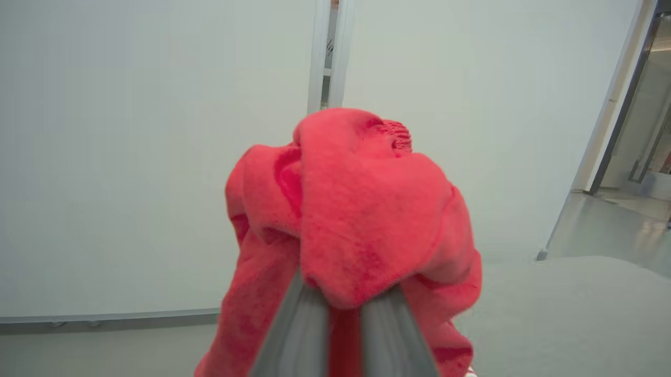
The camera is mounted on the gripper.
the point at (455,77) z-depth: 0.676 m
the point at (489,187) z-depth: 0.827 m
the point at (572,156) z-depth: 0.852 m
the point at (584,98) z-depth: 0.784 m
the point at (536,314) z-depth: 0.458 m
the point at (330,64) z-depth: 0.599 m
